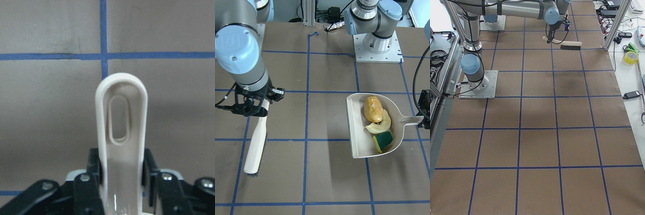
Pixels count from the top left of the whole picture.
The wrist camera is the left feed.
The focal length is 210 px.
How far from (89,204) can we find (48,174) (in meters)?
0.321

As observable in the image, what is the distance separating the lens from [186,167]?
0.365 meters

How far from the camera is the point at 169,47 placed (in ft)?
1.087

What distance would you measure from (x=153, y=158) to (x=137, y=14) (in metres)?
0.258

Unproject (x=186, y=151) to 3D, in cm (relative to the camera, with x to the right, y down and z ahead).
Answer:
(13.5, 7.5, 35.9)

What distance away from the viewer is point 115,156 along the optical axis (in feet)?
0.502

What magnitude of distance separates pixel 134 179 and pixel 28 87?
0.262m

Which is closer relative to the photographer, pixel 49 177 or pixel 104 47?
pixel 104 47

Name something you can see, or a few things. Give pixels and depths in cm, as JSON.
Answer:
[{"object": "slotted handle", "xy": [121, 116], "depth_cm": 35.2}]

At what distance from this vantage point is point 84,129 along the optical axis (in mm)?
358

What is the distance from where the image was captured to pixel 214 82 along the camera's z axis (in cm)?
33.9

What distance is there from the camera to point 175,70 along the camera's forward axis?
1.106 ft

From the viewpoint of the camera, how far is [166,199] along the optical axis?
87mm

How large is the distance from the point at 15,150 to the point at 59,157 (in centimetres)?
7.8

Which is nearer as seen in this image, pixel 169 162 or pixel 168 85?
pixel 168 85

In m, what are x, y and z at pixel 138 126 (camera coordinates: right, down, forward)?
(0.020, 0.012, 0.135)

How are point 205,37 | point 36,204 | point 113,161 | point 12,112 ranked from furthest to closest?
1. point 12,112
2. point 205,37
3. point 113,161
4. point 36,204

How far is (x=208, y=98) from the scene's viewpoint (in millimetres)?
344
